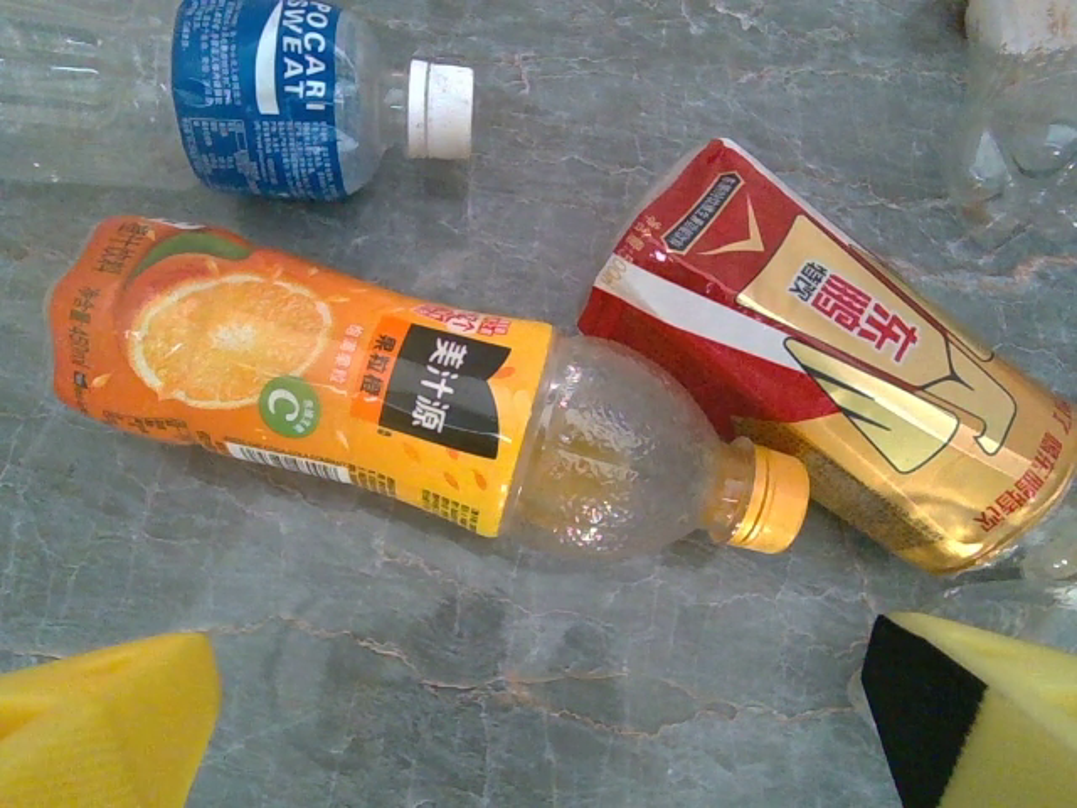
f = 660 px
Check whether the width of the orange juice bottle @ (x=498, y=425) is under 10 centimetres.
Yes
